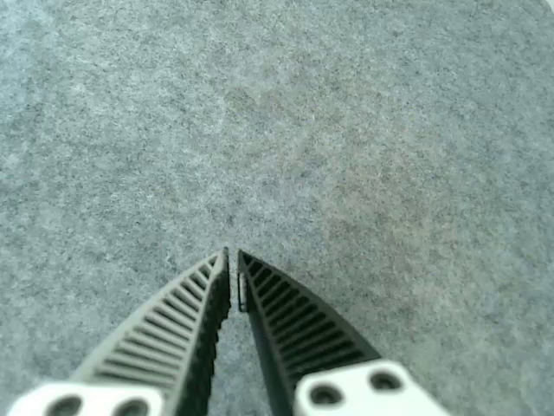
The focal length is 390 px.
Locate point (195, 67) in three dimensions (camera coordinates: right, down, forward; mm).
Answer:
(-40, -73, 198)

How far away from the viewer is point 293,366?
8.4 centimetres

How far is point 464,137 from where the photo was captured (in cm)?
21.9

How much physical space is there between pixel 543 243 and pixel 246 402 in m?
0.176

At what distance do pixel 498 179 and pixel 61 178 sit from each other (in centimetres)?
22.0

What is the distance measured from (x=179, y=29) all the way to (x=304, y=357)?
181 millimetres

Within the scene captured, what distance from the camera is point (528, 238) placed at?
0.688 feet

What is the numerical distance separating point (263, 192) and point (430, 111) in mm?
110

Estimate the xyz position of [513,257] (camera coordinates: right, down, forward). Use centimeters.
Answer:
(12.5, 2.4, 20.4)

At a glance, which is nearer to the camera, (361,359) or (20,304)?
(361,359)

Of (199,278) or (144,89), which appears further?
(144,89)

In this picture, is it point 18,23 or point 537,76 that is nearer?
point 18,23

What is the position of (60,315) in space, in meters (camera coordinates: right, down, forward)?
(-0.085, 0.041, 0.155)

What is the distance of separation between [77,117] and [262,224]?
0.097 metres

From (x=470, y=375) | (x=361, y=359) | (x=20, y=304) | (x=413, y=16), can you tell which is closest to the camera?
(x=361, y=359)

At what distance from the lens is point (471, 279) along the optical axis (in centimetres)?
19.5

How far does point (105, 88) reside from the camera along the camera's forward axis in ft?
0.600

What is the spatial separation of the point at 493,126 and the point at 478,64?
41 mm

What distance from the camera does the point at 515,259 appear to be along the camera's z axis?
0.669 feet

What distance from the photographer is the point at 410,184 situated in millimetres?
203

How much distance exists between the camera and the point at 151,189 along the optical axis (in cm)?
17.5

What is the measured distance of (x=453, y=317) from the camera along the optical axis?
7.35 inches

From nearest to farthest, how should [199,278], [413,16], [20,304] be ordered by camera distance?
[199,278]
[20,304]
[413,16]
